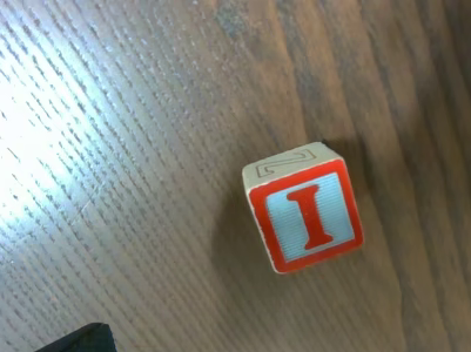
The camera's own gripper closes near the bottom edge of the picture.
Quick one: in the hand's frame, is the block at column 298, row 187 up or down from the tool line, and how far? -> 1.2 in up.
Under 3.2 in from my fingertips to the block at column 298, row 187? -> Yes.
